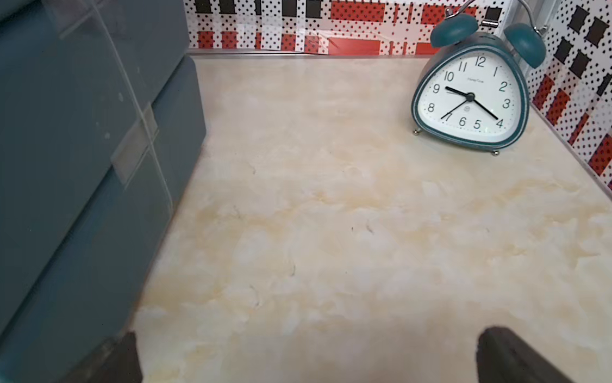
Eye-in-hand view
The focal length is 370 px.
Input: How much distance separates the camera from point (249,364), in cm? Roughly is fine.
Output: 20 cm
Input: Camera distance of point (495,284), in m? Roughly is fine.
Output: 0.24 m
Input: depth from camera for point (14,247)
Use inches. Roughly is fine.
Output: 5 in
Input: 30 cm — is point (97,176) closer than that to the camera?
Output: yes
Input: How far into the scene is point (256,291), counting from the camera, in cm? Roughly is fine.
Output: 23 cm
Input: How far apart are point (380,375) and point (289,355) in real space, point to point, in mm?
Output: 48 mm
